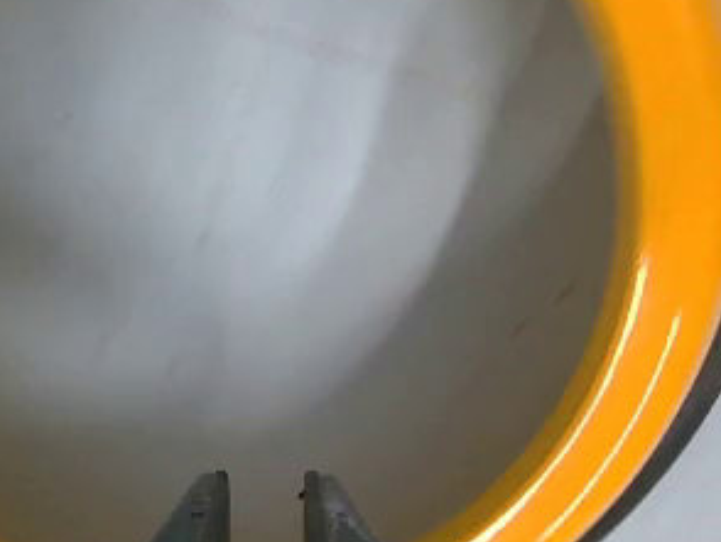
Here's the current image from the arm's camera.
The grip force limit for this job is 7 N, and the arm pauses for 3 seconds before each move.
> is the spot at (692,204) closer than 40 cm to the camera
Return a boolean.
True
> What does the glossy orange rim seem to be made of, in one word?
Plastic
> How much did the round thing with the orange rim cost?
The photo can't tell me what it cost.
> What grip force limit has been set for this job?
7 N
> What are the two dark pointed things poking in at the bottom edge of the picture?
They look like the tips of the gripper's two fingers.
